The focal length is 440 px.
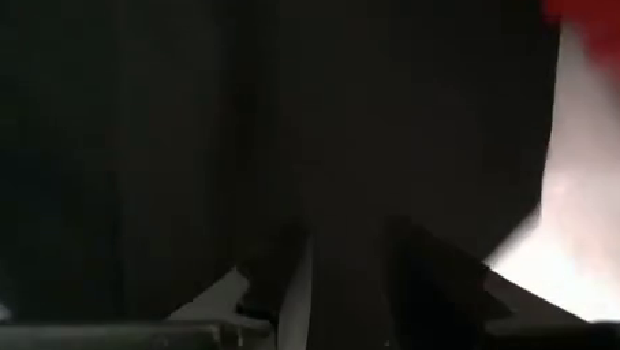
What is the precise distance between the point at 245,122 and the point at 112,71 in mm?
66

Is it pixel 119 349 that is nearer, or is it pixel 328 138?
pixel 119 349

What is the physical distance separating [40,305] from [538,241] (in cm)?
23.4

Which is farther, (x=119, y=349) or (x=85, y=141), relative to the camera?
(x=85, y=141)

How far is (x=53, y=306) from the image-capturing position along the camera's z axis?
0.198 metres

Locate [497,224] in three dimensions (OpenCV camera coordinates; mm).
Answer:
(88, 23, 210)

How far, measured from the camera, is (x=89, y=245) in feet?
0.656

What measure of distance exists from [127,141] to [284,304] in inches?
6.40

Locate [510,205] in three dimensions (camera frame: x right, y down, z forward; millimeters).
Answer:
(95, 14, 211)

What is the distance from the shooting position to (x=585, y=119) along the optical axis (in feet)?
0.716

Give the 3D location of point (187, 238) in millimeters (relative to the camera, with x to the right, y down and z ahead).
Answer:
(-56, 29, 202)

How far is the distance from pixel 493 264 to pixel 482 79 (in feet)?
0.288

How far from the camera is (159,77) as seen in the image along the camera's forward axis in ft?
0.667

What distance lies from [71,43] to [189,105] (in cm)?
6.3

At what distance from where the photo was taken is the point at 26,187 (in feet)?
0.657

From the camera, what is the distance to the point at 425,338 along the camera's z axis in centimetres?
7.9

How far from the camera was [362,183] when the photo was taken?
0.207 meters

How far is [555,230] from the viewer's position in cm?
21.6

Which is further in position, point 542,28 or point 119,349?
point 542,28

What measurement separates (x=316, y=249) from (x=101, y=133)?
0.369 ft

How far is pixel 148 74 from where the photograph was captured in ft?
0.666
